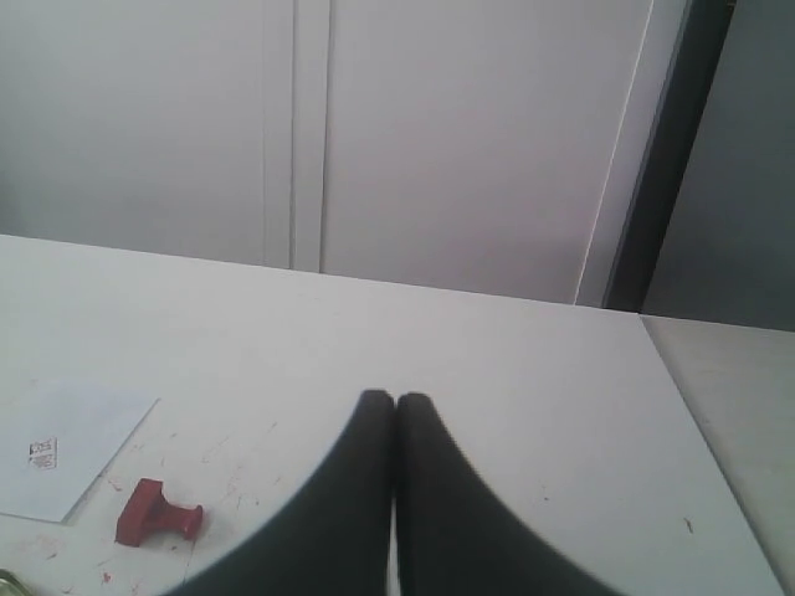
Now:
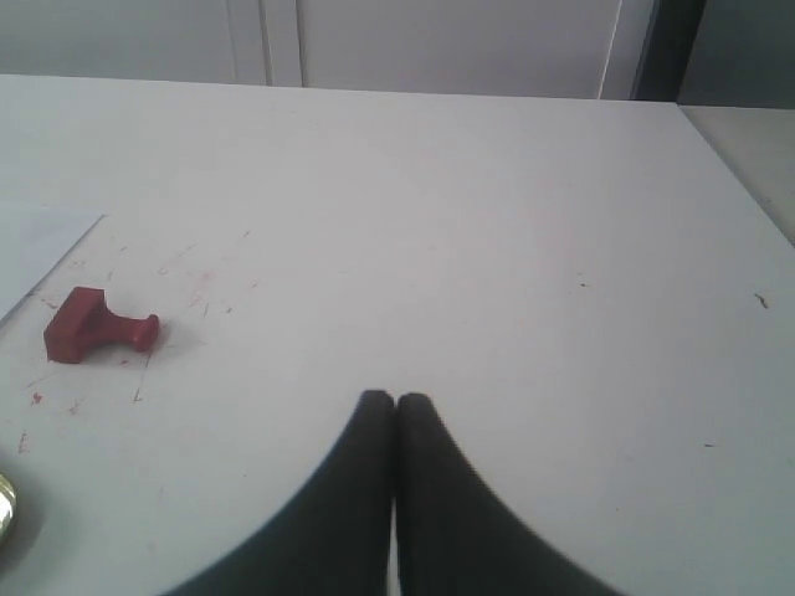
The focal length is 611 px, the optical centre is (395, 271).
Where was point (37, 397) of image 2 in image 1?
[107, 577]
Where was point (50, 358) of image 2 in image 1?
[116, 540]
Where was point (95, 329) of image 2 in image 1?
[155, 519]
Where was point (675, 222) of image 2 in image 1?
[626, 440]
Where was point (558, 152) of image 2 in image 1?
[535, 358]
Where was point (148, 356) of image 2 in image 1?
[193, 544]
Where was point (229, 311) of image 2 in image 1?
[258, 503]
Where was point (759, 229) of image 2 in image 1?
[694, 452]
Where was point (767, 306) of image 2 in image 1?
[692, 530]
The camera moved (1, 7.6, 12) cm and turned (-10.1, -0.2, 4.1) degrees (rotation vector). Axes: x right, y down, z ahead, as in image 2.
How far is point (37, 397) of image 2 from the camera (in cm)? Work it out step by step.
Match in image 1: (107, 577)
Lens distortion: small
With the camera's turn undone = (107, 577) rotated by (10.1, 0.2, -4.1) degrees = (147, 469)
Parallax in x = 147 - 37 = 110 px
Pixels from centre = 147 - 395 = -248 px
Depth = (focal length × move right - pixels from centre × move ahead) / parallax = (611 × 1 - (-248) × 12) / 110 = (611 - (-2976)) / 110 = 3587 / 110 = 32.6 cm
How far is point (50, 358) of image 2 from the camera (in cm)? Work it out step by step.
Match in image 1: (116, 540)
Lens distortion: small
With the camera's turn undone = (116, 540) rotated by (10.1, 0.2, -4.1) degrees = (150, 437)
Parallax in x = 150 - 50 = 100 px
Pixels from centre = 150 - 395 = -245 px
Depth = (focal length × move right - pixels from centre × move ahead) / parallax = (611 × 1 - (-245) × 12) / 100 = (611 - (-2940)) / 100 = 3551 / 100 = 35.5 cm
